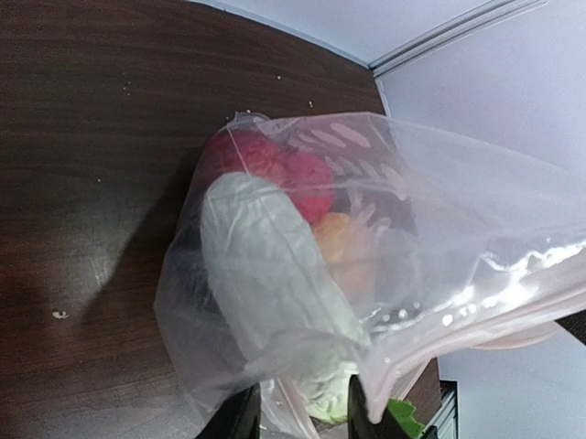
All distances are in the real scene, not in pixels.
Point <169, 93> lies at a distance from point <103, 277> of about 18.1 centimetres.
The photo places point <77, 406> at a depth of 15.9 centimetres.
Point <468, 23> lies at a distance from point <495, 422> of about 82.1 centimetres.
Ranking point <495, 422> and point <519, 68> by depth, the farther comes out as point <495, 422>.
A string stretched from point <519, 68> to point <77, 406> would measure 73.8 centimetres.
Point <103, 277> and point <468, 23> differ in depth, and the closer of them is point <103, 277>.
